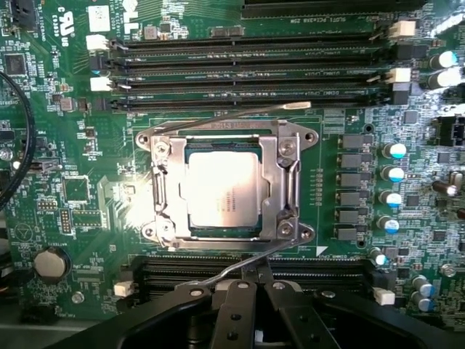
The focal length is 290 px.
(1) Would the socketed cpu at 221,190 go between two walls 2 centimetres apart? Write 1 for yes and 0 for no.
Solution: 0
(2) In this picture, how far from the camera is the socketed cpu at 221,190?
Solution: Maybe 15.9 centimetres.
